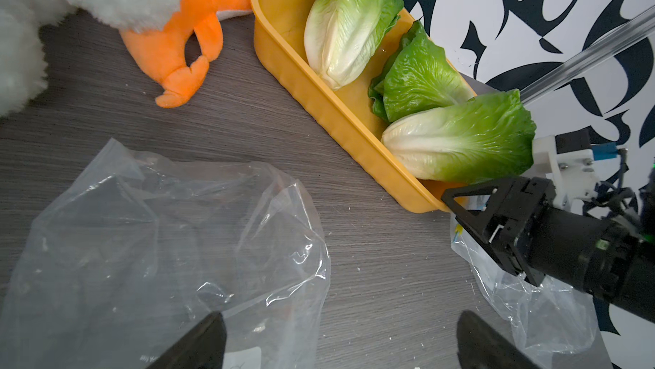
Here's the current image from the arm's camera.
- How far apart are the fingertips and the plastic bag at (x=128, y=290) in cm? Number only.
= 19.1
- I need the offset from my fingertips to the orange plush toy at (x=212, y=2) along my own left/right, up/down and forward/back axes. Report lengths in cm. Number only. Count left and down and forward as positive.
= (+12.6, -13.6, +23.2)
